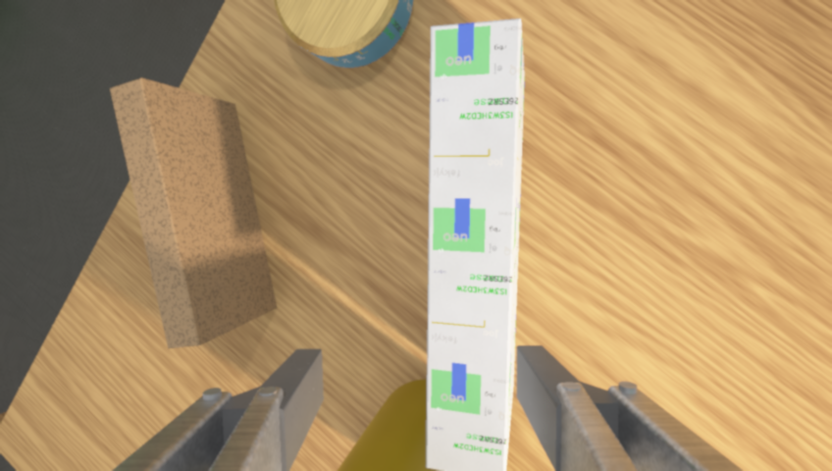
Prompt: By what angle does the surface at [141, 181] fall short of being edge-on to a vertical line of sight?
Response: approx. 90 deg

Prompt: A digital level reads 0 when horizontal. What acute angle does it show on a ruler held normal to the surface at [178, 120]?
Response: approx. 0 deg

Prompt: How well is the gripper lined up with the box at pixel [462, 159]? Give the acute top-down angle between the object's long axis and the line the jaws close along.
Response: approx. 89 deg

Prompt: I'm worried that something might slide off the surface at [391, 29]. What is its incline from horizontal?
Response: approx. 90 deg

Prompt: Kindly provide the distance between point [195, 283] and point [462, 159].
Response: approx. 18.1 cm

